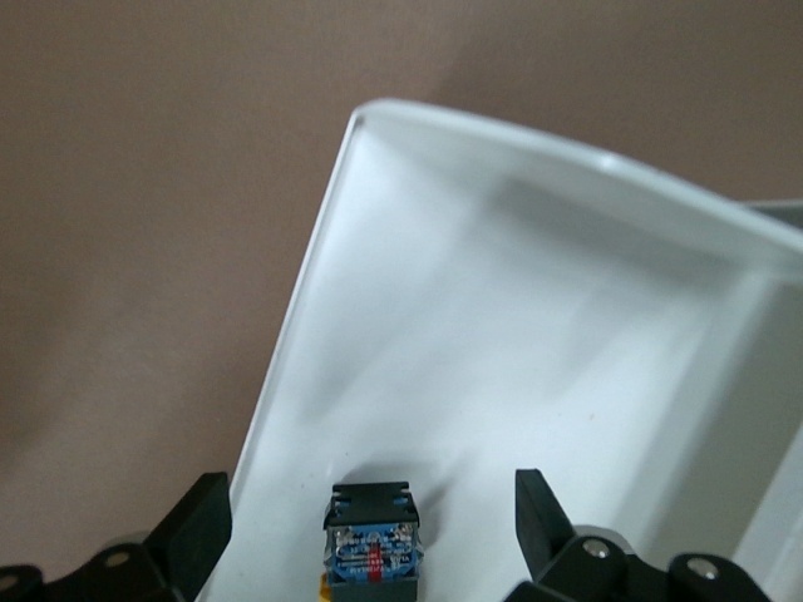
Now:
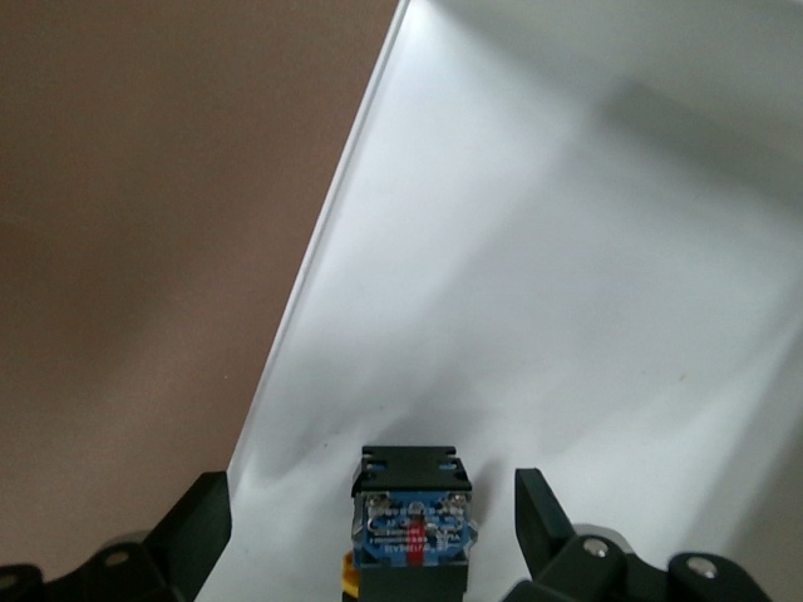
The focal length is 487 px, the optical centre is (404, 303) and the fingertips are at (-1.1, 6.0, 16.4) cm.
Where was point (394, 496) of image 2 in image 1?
[355, 529]
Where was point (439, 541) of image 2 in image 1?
[393, 562]
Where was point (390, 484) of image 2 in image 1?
[352, 520]
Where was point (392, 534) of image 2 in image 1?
[355, 559]
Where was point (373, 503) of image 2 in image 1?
[340, 534]
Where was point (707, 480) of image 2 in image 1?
[617, 498]
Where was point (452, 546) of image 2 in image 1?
[403, 565]
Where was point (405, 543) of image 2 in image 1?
[366, 565]
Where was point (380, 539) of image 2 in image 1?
[346, 563]
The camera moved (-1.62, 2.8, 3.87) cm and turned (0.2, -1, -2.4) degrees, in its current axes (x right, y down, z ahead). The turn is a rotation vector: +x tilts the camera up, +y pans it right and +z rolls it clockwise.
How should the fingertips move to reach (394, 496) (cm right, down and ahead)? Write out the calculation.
Match in image 1: (355, 529)
Lens distortion: small
Corrected for the turn = (355, 529) rotated by (-0.2, 1, 2.4) degrees = (354, 529)
Parallax in x = 354 - 394 = -40 px
Pixels from centre = 354 - 404 = -50 px
Depth = (focal length × move right - pixels from centre × move ahead) / parallax = (487 × (-1.62) - (-50) × 3.87) / (-40) = (-788.94 - (-193.5)) / (-40) = -595.44 / (-40) = 14.9 cm
Right of the camera = (x - centre x) × depth / focal length = (394 - 404) × 14.9 / 487 = -0.3 cm
Down from the camera = (y - centre y) × depth / focal length = (496 - 303) × 14.9 / 487 = 5.9 cm
Offset = (right, down, depth) - fingertips = (-0.3, 5.9, 14.9) - (-1.1, 6.0, 16.4) = (0.8, -0.1, -1.5) cm
Between the fingers? yes
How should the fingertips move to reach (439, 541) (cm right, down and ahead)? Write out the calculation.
Match in image 1: (393, 562)
Lens distortion: small
Corrected for the turn = (393, 562) rotated by (-0.2, 1, 2.4) degrees = (391, 564)
Parallax in x = 391 - 439 = -48 px
Pixels from centre = 391 - 404 = -13 px
Depth = (focal length × move right - pixels from centre × move ahead) / parallax = (487 × (-1.62) - (-13) × 3.87) / (-48) = (-788.94 - (-50.31)) / (-48) = -738.63 / (-48) = 15.4 cm
Right of the camera = (x - centre x) × depth / focal length = (439 - 404) × 15.4 / 487 = 1.1 cm
Down from the camera = (y - centre y) × depth / focal length = (541 - 303) × 15.4 / 487 = 7.5 cm
Offset = (right, down, depth) - fingertips = (1.1, 7.5, 15.4) - (-1.1, 6.0, 16.4) = (2.2, 1.5, -1.0) cm
Between the fingers? maybe
